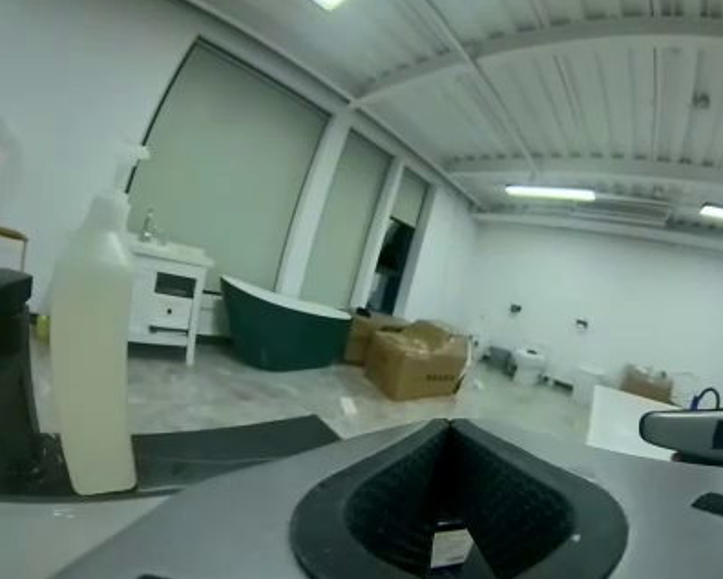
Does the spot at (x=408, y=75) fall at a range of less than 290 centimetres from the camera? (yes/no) yes
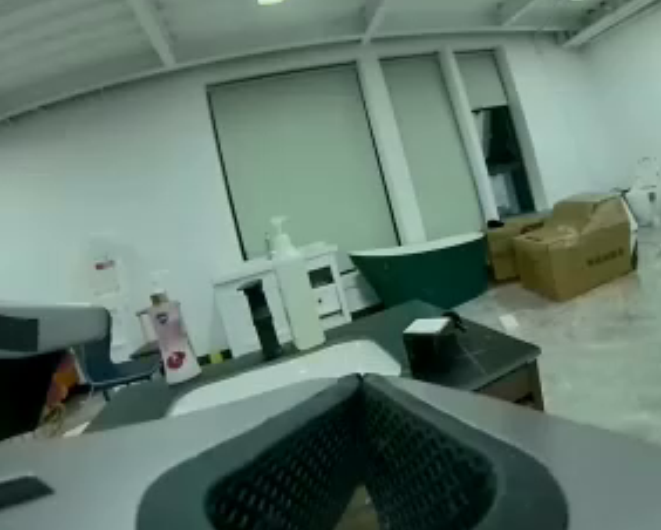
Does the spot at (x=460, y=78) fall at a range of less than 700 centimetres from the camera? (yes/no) yes
